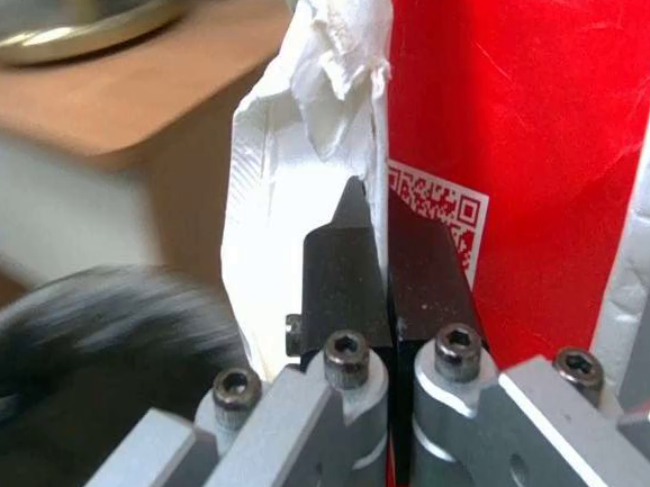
Prompt: Who is nearer to the camera, the wrapper at pixel (542, 77) or point (164, 66)?
[1] the wrapper at pixel (542, 77)
[2] point (164, 66)
Response: [1] the wrapper at pixel (542, 77)

Prompt: Who is nearer to the camera, point (116, 240) or point (136, 16)?
[1] point (136, 16)
[2] point (116, 240)
Response: [2] point (116, 240)

Prompt: Who is nearer to the camera, point (93, 41) or point (96, 239)?
[1] point (93, 41)
[2] point (96, 239)
Response: [2] point (96, 239)

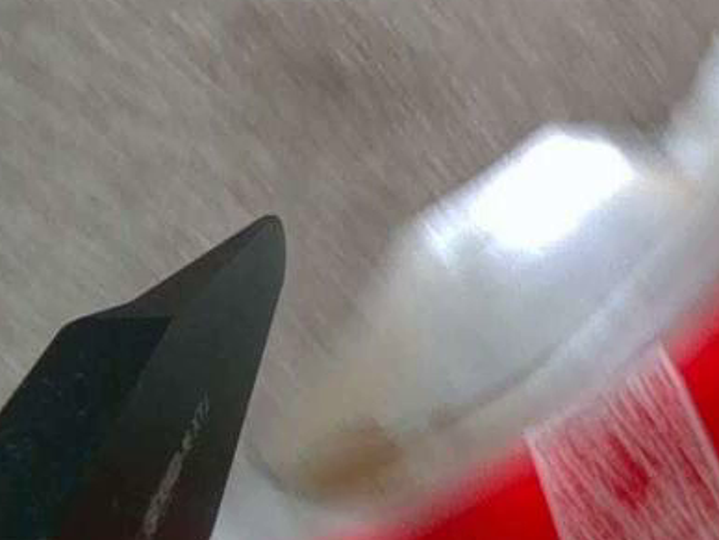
Prompt: Who is nearer to the camera, point (50, 38) or point (517, 362)?
[1] point (517, 362)
[2] point (50, 38)
Response: [1] point (517, 362)

Prompt: Who is nearer to the camera, point (449, 388) or point (317, 262)?
[1] point (317, 262)
[2] point (449, 388)
Response: [2] point (449, 388)

Prompt: Who is nearer to the camera, point (441, 483) or point (338, 331)?
[1] point (338, 331)
[2] point (441, 483)
Response: [2] point (441, 483)

